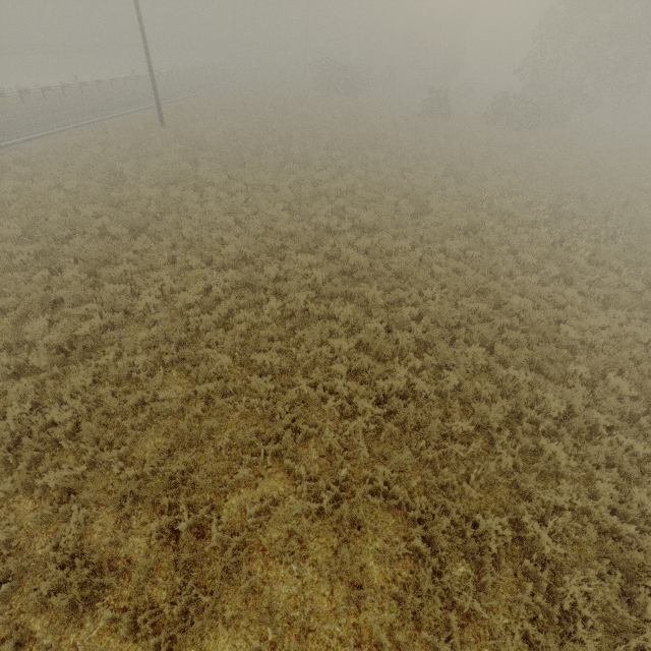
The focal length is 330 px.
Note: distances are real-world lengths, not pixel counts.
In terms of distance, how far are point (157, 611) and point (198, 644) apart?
0.73m

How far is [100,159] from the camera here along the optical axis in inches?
635

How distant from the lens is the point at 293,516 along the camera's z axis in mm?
5422

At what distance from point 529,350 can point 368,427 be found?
216 inches

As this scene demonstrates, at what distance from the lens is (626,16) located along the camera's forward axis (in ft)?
82.1

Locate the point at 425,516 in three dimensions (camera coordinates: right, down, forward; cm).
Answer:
(165, 315, 537)

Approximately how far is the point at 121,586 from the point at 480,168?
80.5ft

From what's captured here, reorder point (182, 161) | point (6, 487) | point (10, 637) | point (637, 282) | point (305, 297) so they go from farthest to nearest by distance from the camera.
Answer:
point (182, 161)
point (637, 282)
point (305, 297)
point (6, 487)
point (10, 637)

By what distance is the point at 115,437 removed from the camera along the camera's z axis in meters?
6.16

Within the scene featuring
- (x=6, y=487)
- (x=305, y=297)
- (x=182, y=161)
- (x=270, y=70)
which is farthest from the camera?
(x=270, y=70)

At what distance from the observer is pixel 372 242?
12320 millimetres

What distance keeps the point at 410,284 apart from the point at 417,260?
129cm

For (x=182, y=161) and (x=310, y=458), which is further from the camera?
(x=182, y=161)

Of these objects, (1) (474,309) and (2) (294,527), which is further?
(1) (474,309)

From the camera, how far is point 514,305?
9672 millimetres

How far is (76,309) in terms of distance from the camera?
842cm

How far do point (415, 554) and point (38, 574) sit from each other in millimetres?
5611

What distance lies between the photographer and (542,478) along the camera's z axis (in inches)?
230

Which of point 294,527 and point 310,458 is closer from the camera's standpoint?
point 294,527

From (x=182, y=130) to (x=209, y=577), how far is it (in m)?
25.2

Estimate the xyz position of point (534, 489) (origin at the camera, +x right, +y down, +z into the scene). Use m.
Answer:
(3.75, 2.95, 5.84)

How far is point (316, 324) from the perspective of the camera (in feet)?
27.8
